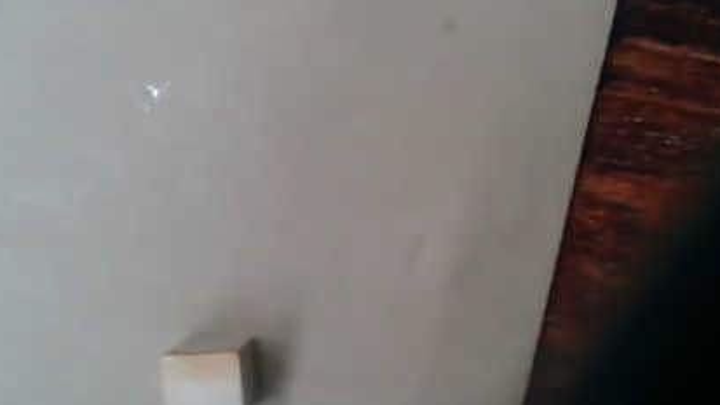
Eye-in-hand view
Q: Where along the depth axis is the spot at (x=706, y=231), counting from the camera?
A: 13.2 inches.
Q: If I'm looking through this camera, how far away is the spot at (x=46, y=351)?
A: 13.7 inches.
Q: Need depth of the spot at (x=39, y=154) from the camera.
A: 13.6 inches.
